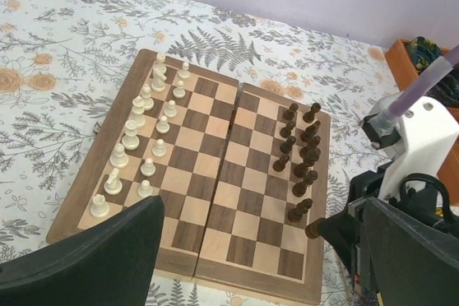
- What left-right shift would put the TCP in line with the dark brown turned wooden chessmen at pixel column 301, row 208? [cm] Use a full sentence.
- The horizontal offset in the image from the tool tip to the dark brown turned wooden chessmen at pixel column 301, row 208 is 3.7 cm to the right.
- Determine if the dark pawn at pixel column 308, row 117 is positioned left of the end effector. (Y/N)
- N.
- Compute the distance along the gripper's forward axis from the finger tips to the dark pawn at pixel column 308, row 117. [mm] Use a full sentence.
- The approach-axis offset between the TCP and the dark pawn at pixel column 308, row 117 is 304 mm.
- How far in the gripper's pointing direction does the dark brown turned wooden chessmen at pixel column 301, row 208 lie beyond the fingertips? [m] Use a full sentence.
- The approach depth from the fingertips to the dark brown turned wooden chessmen at pixel column 301, row 208 is about 0.142 m.
